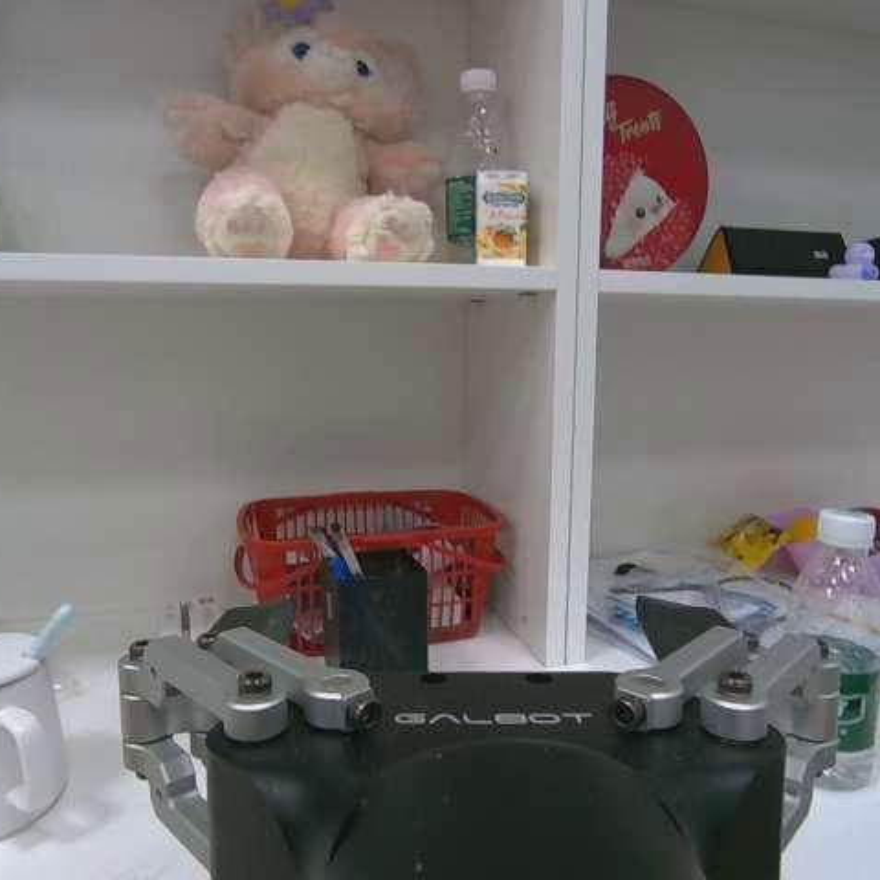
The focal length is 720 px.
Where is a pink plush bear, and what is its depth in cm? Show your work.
Location: (321, 175)
Edge pixels: (176, 131), (407, 138)
Size in the image = √((407 − 176)² + (138 − 131)²) = 231 px
Real size ≈ 21.6 cm
Depth = focal length × real size / size in the image = 720 × 21.6 / 231 = 67.3 cm
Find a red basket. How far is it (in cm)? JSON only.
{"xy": [451, 532], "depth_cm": 64.8}
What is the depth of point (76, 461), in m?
0.722
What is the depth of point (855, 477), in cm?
99.2
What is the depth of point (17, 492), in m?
0.711
